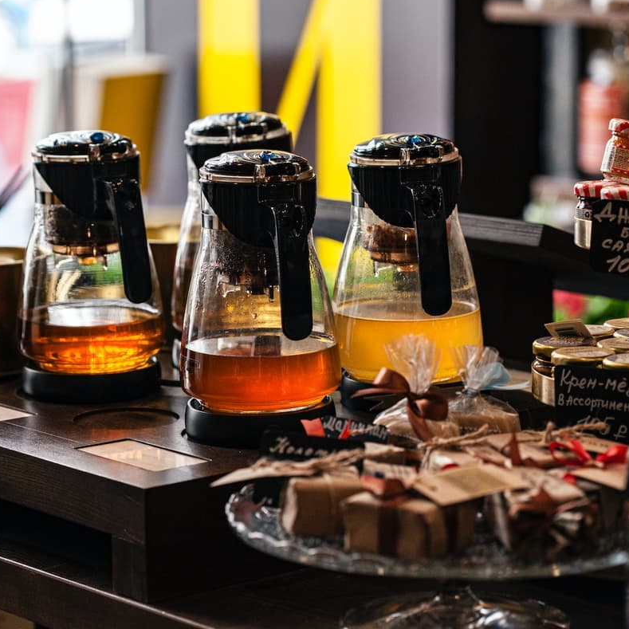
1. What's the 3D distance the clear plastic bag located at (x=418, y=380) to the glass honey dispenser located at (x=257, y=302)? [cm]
About 16.6 cm apart.
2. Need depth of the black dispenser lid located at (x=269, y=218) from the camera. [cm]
It's 173.8 cm away.
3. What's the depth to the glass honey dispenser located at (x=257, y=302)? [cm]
About 177.5 cm from the camera.
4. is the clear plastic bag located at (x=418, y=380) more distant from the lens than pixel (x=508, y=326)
no
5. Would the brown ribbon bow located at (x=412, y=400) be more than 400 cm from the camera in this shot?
no
